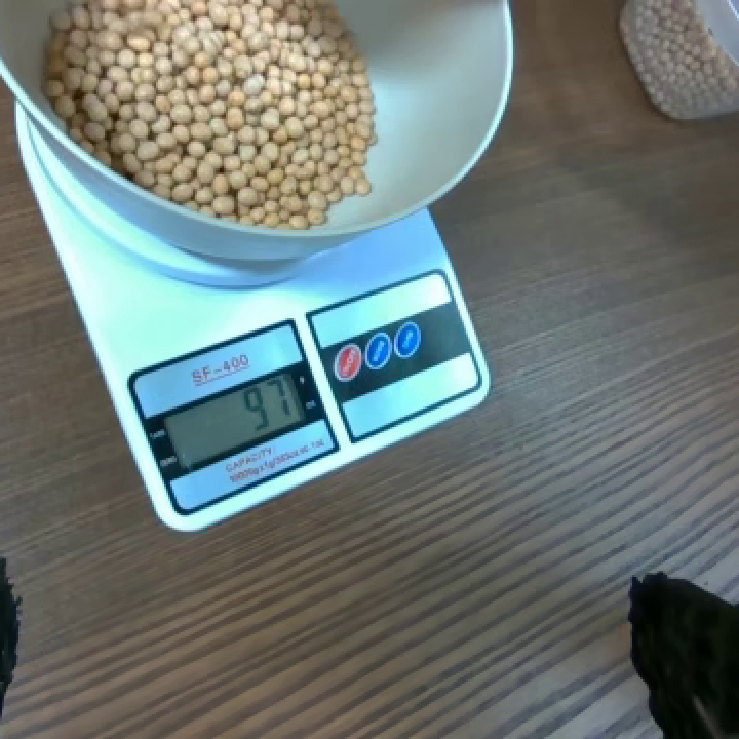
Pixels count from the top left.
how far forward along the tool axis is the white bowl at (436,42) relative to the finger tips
Roughly 20.9 centimeters

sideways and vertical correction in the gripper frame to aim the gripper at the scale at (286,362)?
Left: 2.1 centimeters, then down: 4.0 centimeters

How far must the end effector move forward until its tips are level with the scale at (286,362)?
Roughly 16.6 centimeters

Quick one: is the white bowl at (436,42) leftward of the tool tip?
No

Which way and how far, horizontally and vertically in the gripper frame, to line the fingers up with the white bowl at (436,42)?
Right: 3.6 centimeters, then up: 7.3 centimeters

